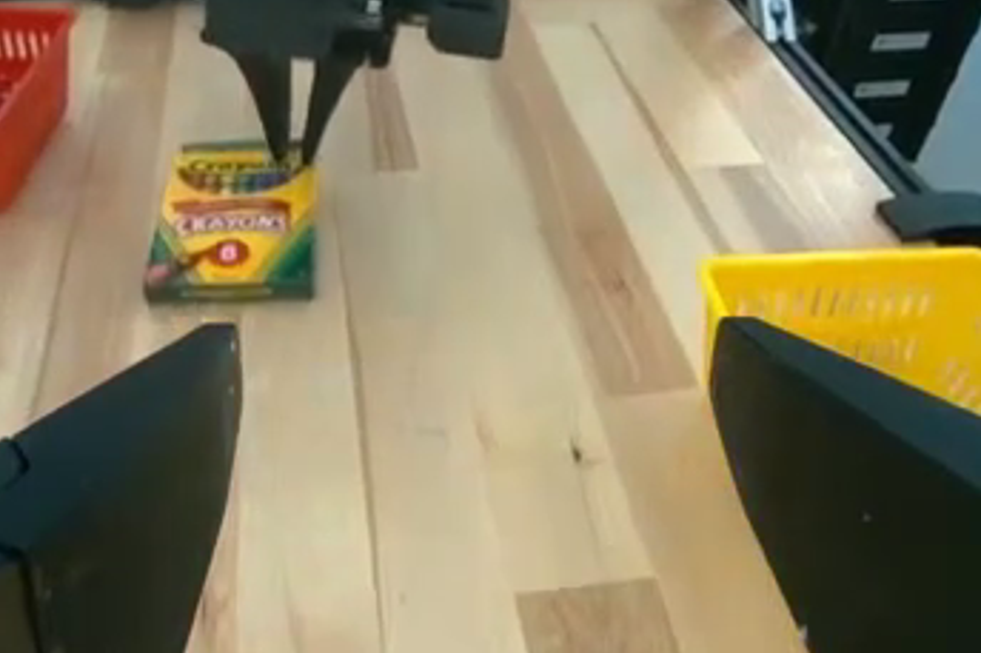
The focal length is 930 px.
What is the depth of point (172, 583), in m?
0.083
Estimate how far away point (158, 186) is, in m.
0.455
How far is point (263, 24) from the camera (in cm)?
33.7
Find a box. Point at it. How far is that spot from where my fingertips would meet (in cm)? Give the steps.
Where the fingertips would meet: pixel (491, 362), depth ≈ 11.0 cm
Box: pixel (232, 252), depth ≈ 40.6 cm
Forward = object depth - fingertip depth = 40.6 - 11.0 = 29.6 cm
Right of the fingertips ≈ -8.6 cm
Down from the fingertips ≈ 0.4 cm
Distance = √(forward² + right² + down²) = √(29.6² + (-8.6)² + 0.4²) = 30.8 cm
